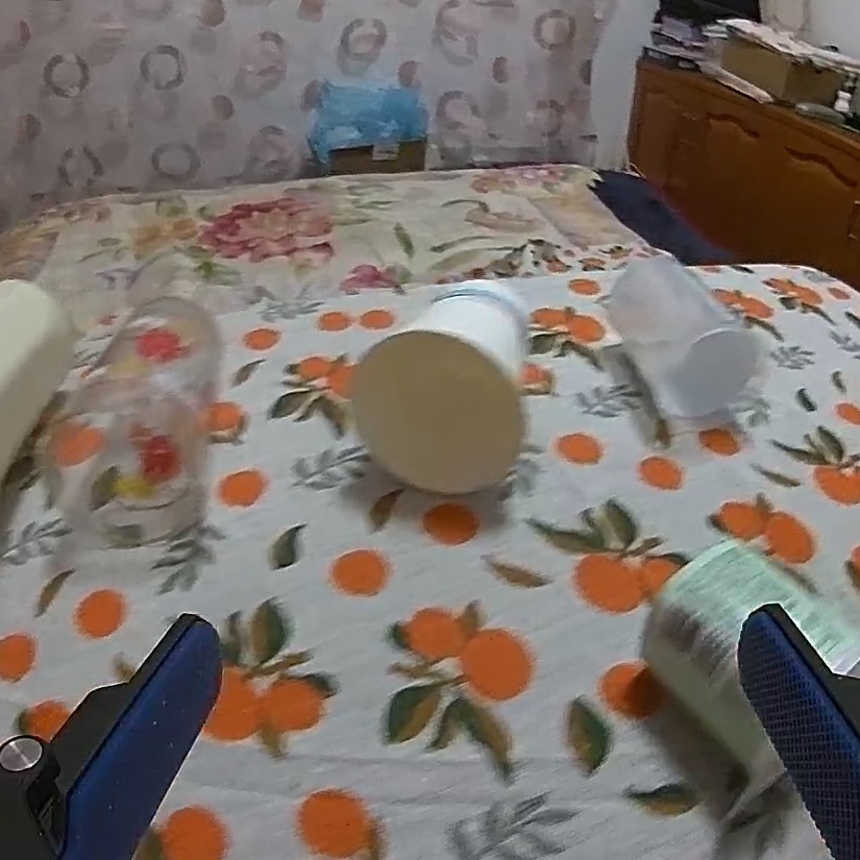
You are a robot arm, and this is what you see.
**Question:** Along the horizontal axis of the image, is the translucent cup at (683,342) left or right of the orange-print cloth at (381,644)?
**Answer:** right

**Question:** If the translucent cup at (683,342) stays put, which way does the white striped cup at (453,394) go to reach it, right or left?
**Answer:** right

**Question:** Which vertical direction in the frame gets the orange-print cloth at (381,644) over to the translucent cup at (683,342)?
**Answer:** up

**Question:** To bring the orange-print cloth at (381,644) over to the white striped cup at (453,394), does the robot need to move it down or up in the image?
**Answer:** up

